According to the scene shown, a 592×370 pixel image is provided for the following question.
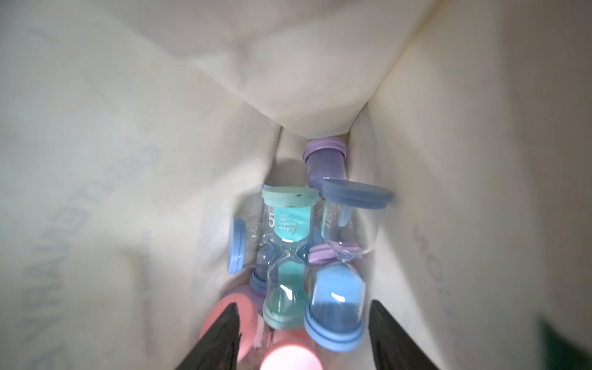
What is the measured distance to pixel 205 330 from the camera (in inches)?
6.91

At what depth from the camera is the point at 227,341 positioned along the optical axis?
79 mm

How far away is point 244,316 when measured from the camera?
15.8 centimetres

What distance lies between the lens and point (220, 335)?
7.4 centimetres

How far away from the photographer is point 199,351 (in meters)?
0.067

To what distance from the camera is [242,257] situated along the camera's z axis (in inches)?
6.42
